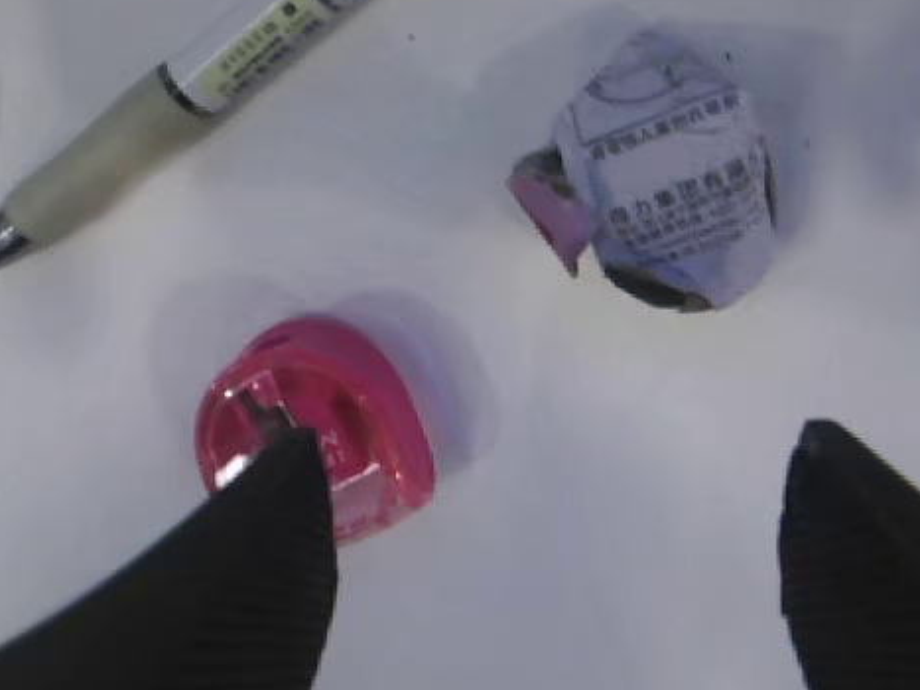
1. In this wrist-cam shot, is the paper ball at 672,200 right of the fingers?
yes
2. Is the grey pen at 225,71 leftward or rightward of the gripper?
left
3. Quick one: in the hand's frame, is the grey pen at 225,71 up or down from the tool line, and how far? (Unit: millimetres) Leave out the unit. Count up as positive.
33
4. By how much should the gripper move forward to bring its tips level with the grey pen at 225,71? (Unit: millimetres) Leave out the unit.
61
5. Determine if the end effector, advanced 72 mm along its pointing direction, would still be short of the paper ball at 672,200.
no
